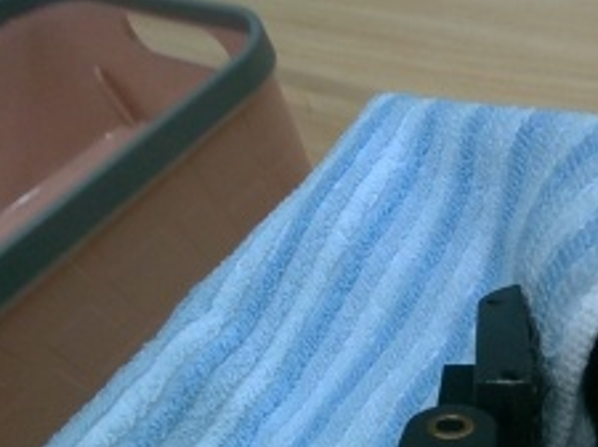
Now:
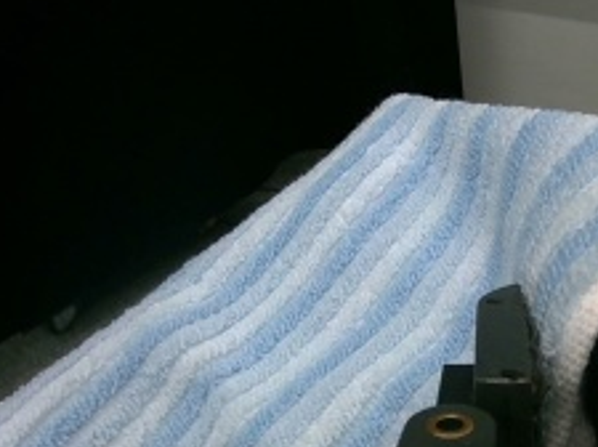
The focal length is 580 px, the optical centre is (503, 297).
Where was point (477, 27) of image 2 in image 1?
out of view
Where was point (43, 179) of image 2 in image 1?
out of view
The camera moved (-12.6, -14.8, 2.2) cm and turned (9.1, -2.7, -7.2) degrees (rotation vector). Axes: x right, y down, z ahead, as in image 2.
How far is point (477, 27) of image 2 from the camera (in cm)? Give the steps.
Match in image 1: out of view, so can't triangulate
Depth by eye ~ 148.2 cm
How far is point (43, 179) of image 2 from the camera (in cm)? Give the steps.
Match in image 1: out of view, so can't triangulate
Depth by eye ~ 110.2 cm
